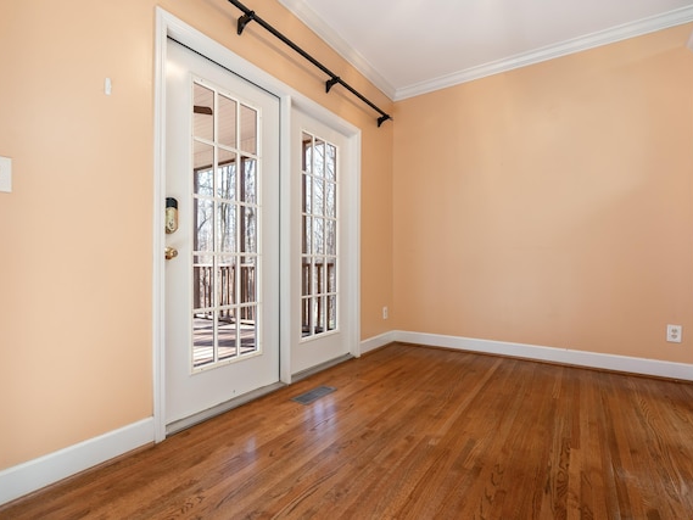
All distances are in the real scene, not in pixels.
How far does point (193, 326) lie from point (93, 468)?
748 mm

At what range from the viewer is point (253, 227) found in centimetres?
247

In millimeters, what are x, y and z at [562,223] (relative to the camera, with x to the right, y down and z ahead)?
(1850, -314, 3223)

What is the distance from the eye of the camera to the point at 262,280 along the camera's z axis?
2498 millimetres

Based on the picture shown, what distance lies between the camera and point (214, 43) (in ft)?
6.74

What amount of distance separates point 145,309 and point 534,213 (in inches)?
124

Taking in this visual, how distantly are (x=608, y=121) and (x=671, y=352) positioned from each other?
1.86 meters

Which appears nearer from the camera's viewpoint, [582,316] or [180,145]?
[180,145]

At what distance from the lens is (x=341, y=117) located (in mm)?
3232

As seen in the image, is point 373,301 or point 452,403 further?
point 373,301

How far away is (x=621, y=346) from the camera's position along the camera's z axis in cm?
300

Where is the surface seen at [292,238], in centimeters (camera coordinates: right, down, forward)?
(-40, -16, 272)

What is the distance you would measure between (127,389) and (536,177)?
3433mm

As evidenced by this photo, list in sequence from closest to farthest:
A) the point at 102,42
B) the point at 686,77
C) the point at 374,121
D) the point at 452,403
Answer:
1. the point at 102,42
2. the point at 452,403
3. the point at 686,77
4. the point at 374,121

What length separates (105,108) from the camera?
1586 millimetres

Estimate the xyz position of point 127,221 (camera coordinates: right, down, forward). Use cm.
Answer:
(-100, -18, 166)

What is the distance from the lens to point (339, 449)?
5.72 ft

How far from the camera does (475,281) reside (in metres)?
3.62

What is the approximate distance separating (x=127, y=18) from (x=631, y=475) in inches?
116

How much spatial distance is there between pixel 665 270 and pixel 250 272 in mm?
3075

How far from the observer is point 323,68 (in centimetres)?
281

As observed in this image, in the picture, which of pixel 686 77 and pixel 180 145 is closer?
pixel 180 145

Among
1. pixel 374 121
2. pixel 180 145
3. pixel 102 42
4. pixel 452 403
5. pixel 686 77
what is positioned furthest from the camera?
pixel 374 121
